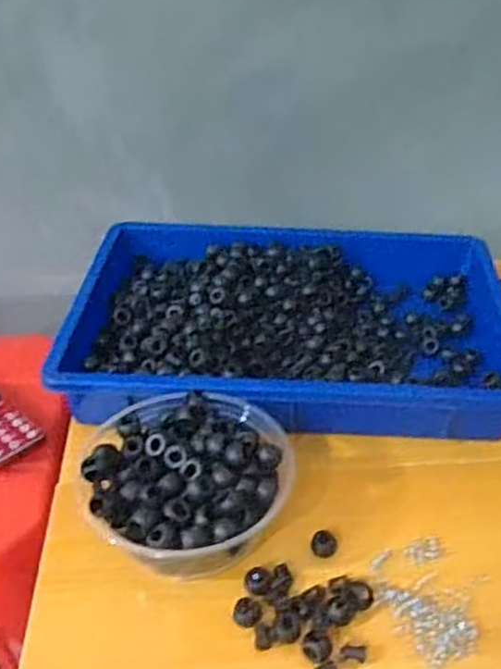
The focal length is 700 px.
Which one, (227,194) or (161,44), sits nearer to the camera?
(161,44)

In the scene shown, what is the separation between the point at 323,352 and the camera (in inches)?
22.89

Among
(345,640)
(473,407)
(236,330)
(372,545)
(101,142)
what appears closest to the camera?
(345,640)

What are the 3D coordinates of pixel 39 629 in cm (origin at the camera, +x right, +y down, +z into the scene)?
(-12.8, 17.9, 41.9)

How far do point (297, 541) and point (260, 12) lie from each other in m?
0.447

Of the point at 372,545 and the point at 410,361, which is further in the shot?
the point at 410,361

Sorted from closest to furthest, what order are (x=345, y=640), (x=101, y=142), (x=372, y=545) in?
1. (x=345, y=640)
2. (x=372, y=545)
3. (x=101, y=142)

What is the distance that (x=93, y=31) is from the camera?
0.629m

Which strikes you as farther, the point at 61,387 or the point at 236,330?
the point at 236,330

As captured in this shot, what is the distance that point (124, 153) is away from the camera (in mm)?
682

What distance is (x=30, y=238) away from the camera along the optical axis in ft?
2.352

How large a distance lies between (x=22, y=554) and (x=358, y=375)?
0.962ft

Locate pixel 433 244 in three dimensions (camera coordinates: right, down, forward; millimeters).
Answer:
(181, -88, 683)

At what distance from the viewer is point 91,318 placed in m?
0.607

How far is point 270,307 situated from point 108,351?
146 millimetres

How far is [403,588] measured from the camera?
0.431 meters

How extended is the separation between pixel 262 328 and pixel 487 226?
33.6cm

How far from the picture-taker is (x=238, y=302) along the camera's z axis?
61.5 cm

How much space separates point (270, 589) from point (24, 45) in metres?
0.500

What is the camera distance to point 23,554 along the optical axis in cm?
52.2

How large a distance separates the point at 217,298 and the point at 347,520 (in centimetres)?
23.1

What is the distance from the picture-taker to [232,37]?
63.2 centimetres

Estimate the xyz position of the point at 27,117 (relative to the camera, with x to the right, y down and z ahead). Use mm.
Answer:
(-202, -196, 661)
